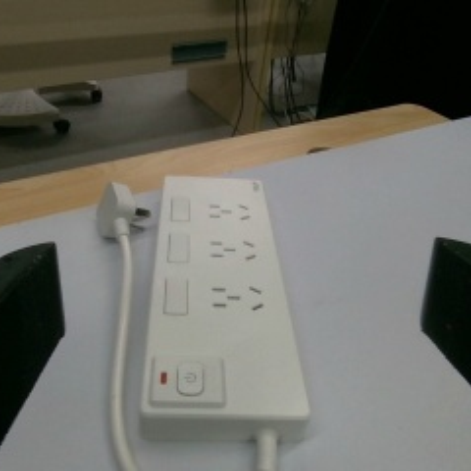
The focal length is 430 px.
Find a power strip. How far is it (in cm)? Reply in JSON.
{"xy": [224, 393], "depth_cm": 21.6}
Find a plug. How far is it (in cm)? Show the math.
Position in the image: (118, 210)
Edges: (99, 226), (132, 196)
Apparent size = sqrt((132 - 99)^2 + (226 - 196)^2) = 45 px
True size ≈ 3.6 cm
Distance from the camera = focal length * true size / apparent size = 430 * 3.6 / 45 = 34.4 cm
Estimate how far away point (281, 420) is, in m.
0.211
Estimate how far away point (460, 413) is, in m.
0.242
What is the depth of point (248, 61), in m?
1.587
